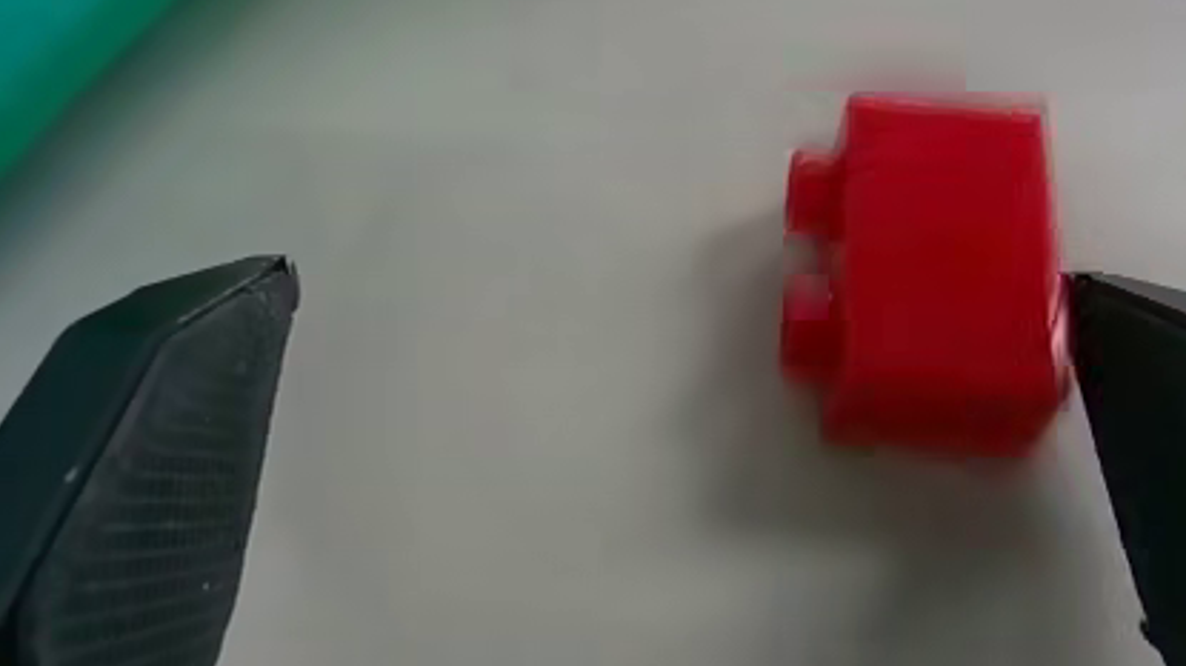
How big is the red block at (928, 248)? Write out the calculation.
True size ~ 3.5 cm
Edge pixels: (923, 446), (932, 94)
Size in the image = sqrt((932 - 923)**2 + (446 - 94)**2) = 352 px
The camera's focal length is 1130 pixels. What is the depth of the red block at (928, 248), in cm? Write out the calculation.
Distance = focal length * true size / size in the image = 1130 * 3.5 / 352 = 11.2 cm
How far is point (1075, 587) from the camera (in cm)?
10.0
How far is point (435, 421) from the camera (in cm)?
11.5
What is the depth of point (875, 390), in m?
0.100
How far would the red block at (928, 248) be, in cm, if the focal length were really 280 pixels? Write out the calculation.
Distance = focal length * true size / size in the image = 280 * 3.5 / 352 = 2.8 cm
